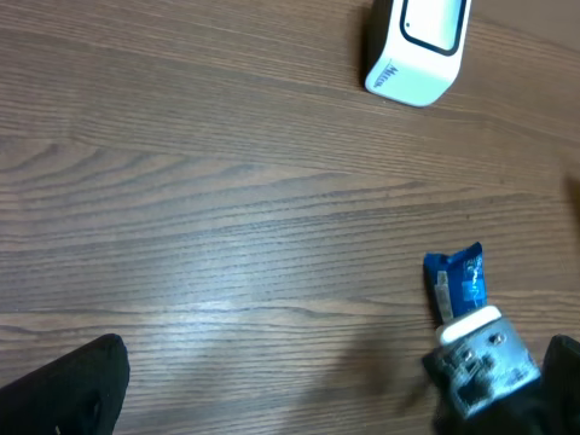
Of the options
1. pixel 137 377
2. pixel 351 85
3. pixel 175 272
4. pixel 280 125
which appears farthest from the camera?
pixel 351 85

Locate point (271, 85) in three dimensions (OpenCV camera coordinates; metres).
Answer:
(-0.017, -0.126, 0.377)

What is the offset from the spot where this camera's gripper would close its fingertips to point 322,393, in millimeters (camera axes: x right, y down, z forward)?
(18, 109, 223)

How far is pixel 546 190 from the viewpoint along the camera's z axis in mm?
474

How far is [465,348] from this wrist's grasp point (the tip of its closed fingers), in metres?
0.17

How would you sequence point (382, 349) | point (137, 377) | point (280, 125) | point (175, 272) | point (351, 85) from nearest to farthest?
point (137, 377) → point (175, 272) → point (382, 349) → point (280, 125) → point (351, 85)

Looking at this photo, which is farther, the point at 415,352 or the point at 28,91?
the point at 415,352

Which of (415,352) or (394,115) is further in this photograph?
(394,115)

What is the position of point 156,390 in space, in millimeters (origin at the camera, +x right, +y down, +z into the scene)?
(-92, 121, 283)

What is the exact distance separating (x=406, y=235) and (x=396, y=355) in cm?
11.6

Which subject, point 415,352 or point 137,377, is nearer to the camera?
point 137,377

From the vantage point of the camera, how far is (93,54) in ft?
1.08

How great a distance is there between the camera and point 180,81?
1.142ft

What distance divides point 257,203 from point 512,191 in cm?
31.8

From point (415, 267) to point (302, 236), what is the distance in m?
0.12

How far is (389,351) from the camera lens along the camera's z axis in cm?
34.6

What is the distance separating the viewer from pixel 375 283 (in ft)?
1.18

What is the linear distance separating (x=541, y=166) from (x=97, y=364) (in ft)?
1.81

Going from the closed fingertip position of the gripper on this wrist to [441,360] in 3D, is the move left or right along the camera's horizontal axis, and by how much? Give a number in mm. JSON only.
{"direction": "right", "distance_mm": 84}

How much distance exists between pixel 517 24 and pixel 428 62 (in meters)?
0.28

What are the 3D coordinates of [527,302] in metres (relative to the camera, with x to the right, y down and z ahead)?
(0.267, 0.096, 0.416)

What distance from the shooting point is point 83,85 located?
0.32 m

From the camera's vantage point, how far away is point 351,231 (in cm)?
36.5

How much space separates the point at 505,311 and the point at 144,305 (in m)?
0.36

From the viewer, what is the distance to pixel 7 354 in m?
0.26

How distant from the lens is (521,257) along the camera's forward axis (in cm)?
42.9

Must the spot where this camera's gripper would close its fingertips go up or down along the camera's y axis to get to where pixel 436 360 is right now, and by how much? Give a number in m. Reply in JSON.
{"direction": "down", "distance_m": 0.054}
